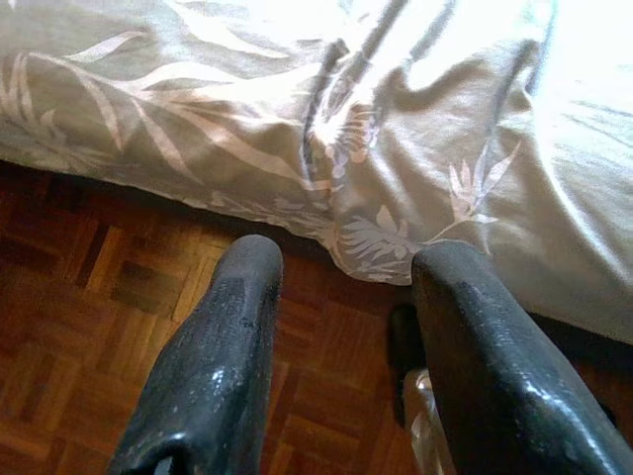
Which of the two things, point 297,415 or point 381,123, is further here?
point 297,415

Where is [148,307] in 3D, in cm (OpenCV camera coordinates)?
(-31.7, 13.3, 74.8)

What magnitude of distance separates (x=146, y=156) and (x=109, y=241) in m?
0.519

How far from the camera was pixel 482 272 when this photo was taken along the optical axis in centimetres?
7.8

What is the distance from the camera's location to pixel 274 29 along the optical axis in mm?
303

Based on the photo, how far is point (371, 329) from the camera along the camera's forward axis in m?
0.700

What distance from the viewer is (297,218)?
14.36 inches

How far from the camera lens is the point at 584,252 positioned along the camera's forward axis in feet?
0.915

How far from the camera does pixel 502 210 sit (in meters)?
0.284

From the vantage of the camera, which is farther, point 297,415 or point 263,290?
point 297,415

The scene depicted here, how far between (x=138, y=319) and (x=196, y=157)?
529mm

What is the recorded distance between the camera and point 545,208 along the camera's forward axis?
0.277 meters

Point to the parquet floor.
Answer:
(89,297)

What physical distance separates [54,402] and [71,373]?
62 millimetres

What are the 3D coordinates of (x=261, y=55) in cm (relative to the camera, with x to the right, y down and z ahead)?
(-4.2, -13.8, 30.2)

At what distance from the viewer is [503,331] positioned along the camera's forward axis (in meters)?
0.062

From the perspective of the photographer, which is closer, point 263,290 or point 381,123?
point 263,290

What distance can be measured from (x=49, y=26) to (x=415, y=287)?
0.381m
